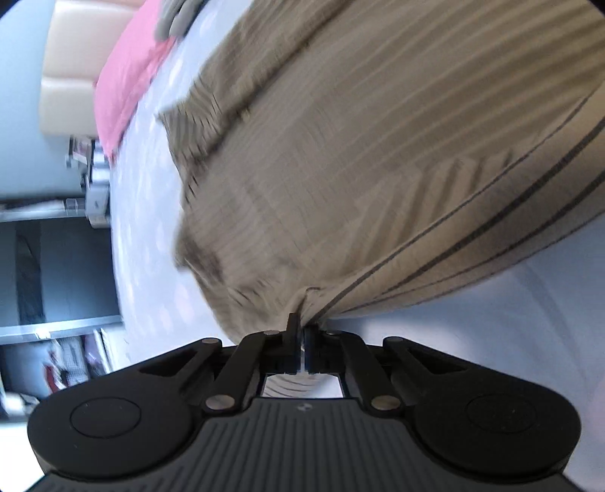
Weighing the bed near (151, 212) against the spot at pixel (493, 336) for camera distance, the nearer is the spot at pixel (493, 336).
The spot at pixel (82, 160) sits 1.38 m from the camera.
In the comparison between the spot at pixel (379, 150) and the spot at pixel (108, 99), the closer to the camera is the spot at pixel (379, 150).
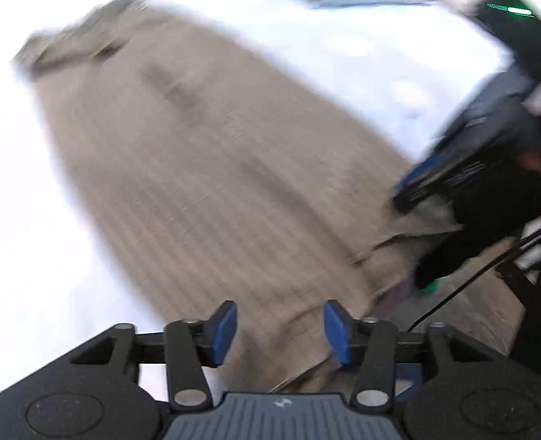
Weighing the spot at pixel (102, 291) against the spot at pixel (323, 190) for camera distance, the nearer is the spot at pixel (102, 291).
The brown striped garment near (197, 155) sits 0.27 m from the camera.
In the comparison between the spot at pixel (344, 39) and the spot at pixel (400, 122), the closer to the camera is the spot at pixel (400, 122).
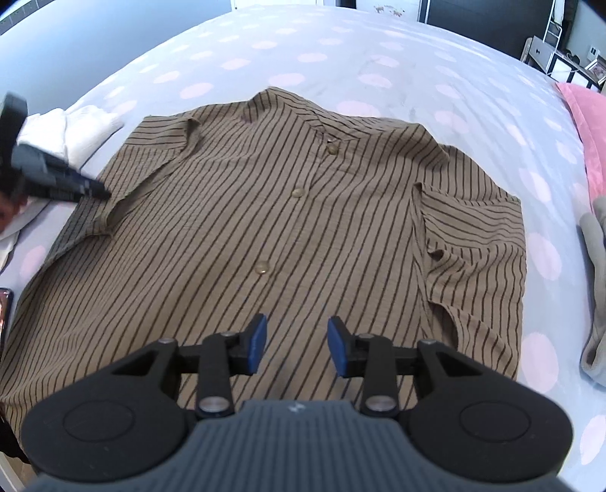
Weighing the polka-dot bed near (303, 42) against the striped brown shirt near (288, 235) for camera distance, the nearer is the striped brown shirt.
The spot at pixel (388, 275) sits 0.25 m from the camera.
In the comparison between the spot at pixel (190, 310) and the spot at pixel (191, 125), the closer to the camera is the spot at pixel (190, 310).
